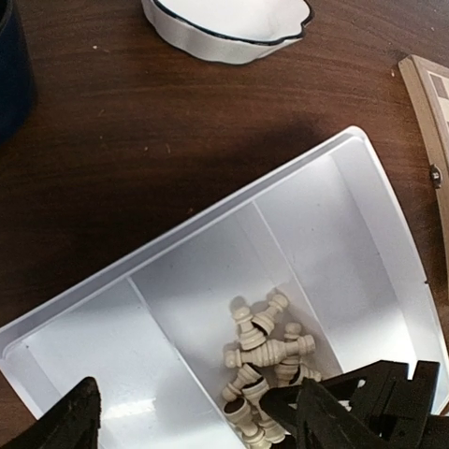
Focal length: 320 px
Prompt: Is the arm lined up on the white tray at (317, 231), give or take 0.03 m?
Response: no

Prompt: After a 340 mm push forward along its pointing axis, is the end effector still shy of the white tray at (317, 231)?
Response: no

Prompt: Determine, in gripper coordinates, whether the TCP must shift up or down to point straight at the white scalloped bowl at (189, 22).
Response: up

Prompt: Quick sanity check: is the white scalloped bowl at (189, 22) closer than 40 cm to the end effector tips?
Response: yes

